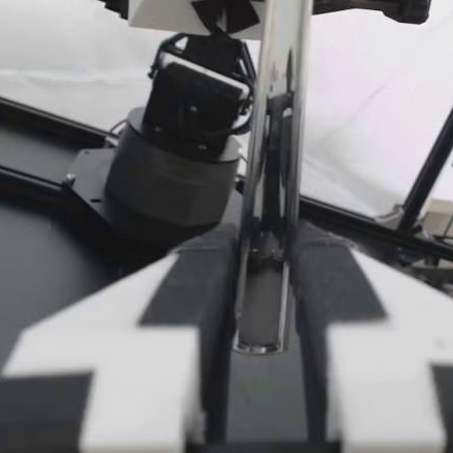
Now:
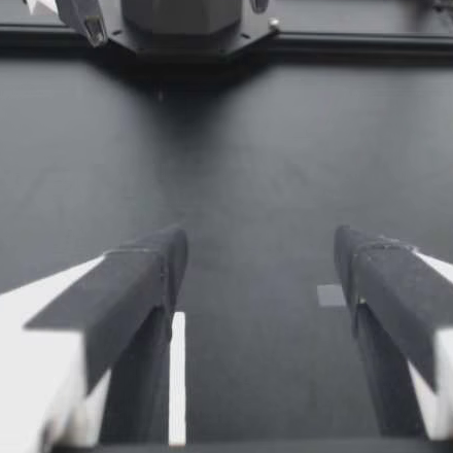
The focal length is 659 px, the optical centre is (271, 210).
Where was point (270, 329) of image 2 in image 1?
out of view
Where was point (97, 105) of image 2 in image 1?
[52, 265]
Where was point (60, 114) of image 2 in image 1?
[10, 264]
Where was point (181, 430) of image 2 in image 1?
out of view
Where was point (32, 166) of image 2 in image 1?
out of view
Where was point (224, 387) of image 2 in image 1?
out of view
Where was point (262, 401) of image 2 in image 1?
out of view
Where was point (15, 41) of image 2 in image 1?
out of view
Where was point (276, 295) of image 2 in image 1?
out of view
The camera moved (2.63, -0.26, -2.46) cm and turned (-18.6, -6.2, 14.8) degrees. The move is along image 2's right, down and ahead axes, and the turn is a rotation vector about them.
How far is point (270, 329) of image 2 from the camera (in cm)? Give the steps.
Same point in image 1: out of view, so can't triangulate
Depth by eye ≈ 42.5 cm
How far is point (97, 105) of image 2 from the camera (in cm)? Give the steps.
Same point in image 1: (52, 265)
Lens distortion: small
Without the rotation = (52, 265) rotated by (18.6, 6.2, -14.8) degrees = (120, 97)
Shift in x = 120 - 97 = 23 px
Pixels from centre = 120 - 271 = -151 px
Depth = (focal length · move right - pixels from centre · move ahead) / shift = (659 · 2.63 - (-151) · (-2.46)) / 23 = (1733.17 - 371.46) / 23 = 1361.71 / 23 = 59.2 cm
